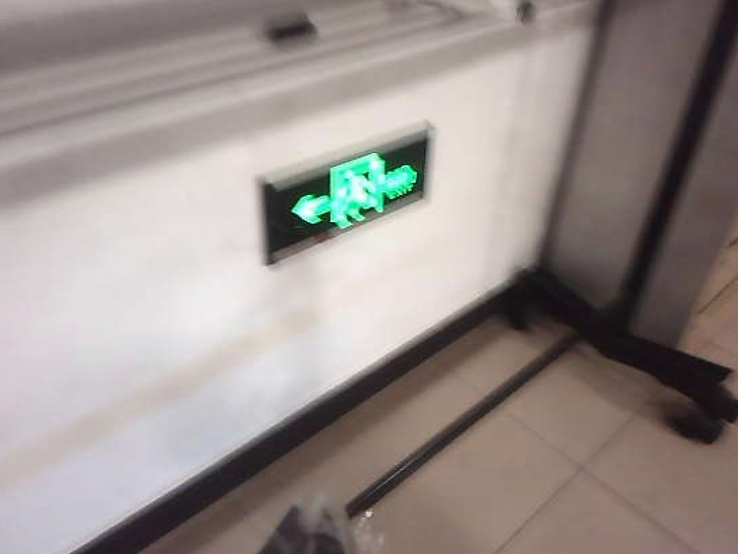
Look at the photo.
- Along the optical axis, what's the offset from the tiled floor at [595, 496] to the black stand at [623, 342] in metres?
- about 0.19 metres
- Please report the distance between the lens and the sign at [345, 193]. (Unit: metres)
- about 1.04 metres
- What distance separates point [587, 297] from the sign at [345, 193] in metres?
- about 0.81 metres
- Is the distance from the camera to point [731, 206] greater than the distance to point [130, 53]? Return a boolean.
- true
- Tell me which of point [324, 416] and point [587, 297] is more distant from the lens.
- point [587, 297]
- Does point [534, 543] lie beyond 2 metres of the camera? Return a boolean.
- false
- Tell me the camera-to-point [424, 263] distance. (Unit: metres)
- about 1.31 metres
